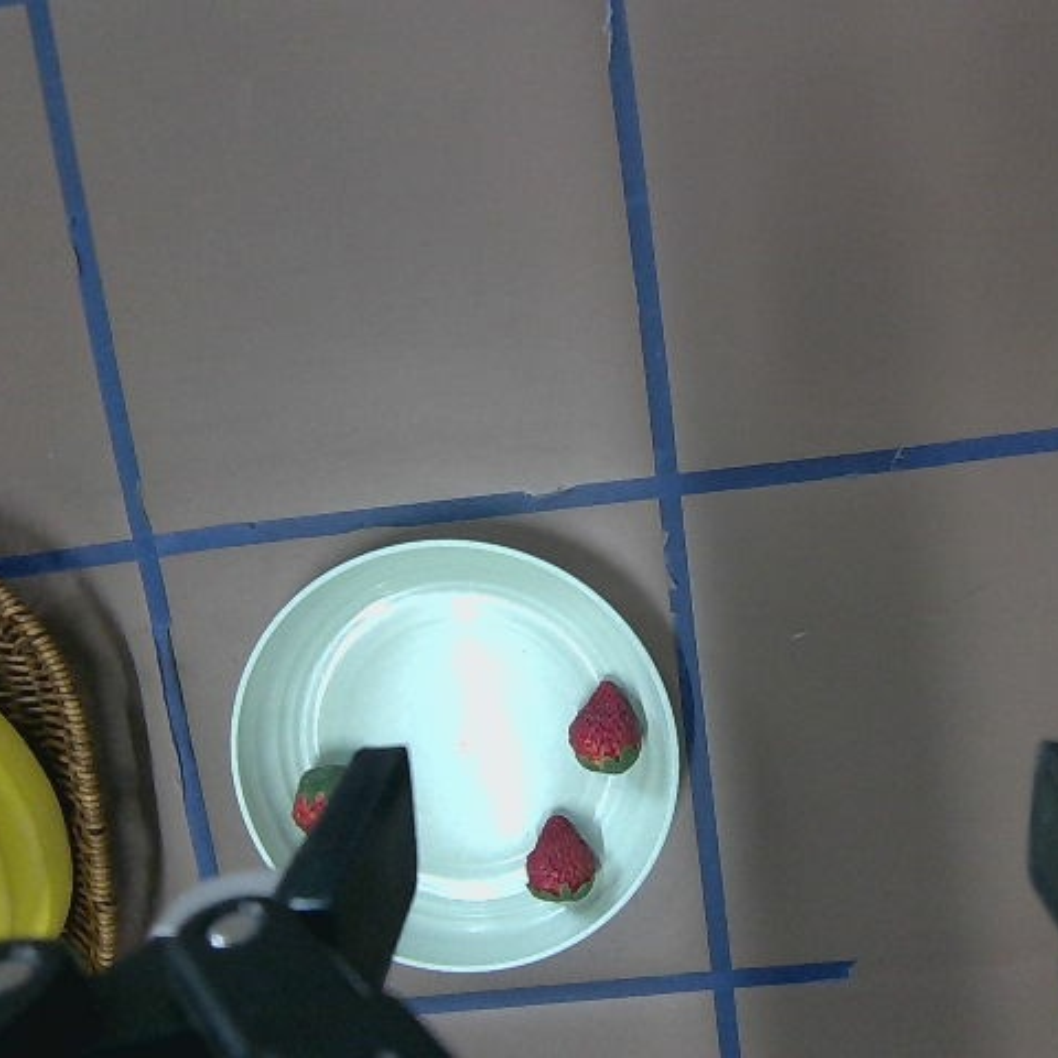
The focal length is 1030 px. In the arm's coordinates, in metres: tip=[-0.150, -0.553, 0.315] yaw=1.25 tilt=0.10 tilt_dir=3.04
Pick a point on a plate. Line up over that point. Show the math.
Plate: at (459, 651)
Going straight down, the gripper lands at: (703, 542)
Error right in the picture ≈ -0.109 m
Error up in the picture ≈ -0.048 m
Picture right, in the arm's axes = (cos(yaw), sin(yaw)) = (cos(1.25), sin(1.25)) = (0.315, 0.949)
Picture up, in the arm's axes = (-sin(yaw), cos(yaw)) = (-0.949, 0.315)
Move = error right * picture right + error up * picture up = -0.109 * (0.315, 0.949) + (-0.048) * (-0.949, 0.315) = (0.011, -0.119) m
Target = tip + move = (-0.150, -0.553) + (0.011, -0.119) = (-0.139, -0.672) m
Length of the move = sqrt(0.011^2 + (-0.119)^2) = 0.120 m
Lined up before the move (within 0.02 m)? 0.120 >= 0.02, so no
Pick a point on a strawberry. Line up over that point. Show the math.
Strawberry: at (563, 865)
Going straight down, the gripper lands at: (703, 542)
Error right in the picture ≈ -0.063 m
Error up in the picture ≈ -0.141 m
Picture right, in the arm's axes = (cos(yaw), sin(yaw)) = (cos(1.25), sin(1.25)) = (0.315, 0.949)
Picture up, in the arm's axes = (-sin(yaw), cos(yaw)) = (-0.949, 0.315)
Move = error right * picture right + error up * picture up = -0.063 * (0.315, 0.949) + (-0.141) * (-0.949, 0.315) = (0.114, -0.104) m
Target = tip + move = (-0.150, -0.553) + (0.114, -0.104) = (-0.036, -0.657) m
Length of the move = sqrt(0.114^2 + (-0.104)^2) = 0.154 m
Lined up before the move (within 0.02 m)? 0.154 >= 0.02, so no
